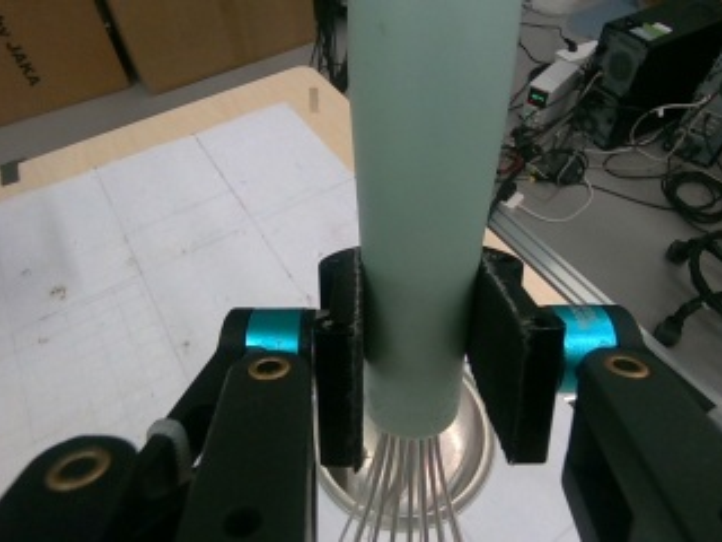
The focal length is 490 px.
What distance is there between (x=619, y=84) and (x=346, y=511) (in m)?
1.47

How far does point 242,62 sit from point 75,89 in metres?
0.62

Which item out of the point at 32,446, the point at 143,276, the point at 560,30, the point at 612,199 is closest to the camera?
the point at 32,446

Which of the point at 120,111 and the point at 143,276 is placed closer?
the point at 143,276

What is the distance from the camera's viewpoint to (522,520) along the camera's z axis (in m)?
0.35

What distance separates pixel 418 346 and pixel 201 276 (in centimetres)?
43.2

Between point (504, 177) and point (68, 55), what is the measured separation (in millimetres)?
1531

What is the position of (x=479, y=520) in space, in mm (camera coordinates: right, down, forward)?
(84, 177, 347)

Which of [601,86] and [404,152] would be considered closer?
[404,152]

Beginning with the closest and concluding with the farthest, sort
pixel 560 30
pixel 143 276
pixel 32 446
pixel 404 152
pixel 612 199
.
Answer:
pixel 404 152 < pixel 32 446 < pixel 143 276 < pixel 612 199 < pixel 560 30

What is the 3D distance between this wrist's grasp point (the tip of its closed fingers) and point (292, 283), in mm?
376

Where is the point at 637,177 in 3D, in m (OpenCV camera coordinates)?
(0.858, -0.291, 1.505)

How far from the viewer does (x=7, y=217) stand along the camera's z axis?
1.817 feet

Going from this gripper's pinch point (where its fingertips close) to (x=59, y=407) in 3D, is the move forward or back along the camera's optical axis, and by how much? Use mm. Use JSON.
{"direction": "forward", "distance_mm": 298}

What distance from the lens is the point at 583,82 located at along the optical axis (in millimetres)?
1531

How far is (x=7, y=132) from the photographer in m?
1.73

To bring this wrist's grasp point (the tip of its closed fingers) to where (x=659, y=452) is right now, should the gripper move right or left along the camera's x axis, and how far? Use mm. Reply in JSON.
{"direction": "right", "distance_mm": 23}

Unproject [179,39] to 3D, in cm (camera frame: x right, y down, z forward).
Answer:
(-65.3, -83.4, 176.1)

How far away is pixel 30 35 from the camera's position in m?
1.59

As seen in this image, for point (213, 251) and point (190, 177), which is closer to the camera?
point (213, 251)

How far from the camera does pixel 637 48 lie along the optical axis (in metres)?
1.30

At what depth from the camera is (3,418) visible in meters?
0.41

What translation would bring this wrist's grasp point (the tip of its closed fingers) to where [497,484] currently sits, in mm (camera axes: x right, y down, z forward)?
(91, 151, 249)

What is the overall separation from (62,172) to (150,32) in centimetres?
132.7

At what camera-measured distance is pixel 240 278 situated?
487 millimetres

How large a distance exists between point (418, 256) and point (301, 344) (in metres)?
0.03

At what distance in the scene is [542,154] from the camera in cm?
152.6
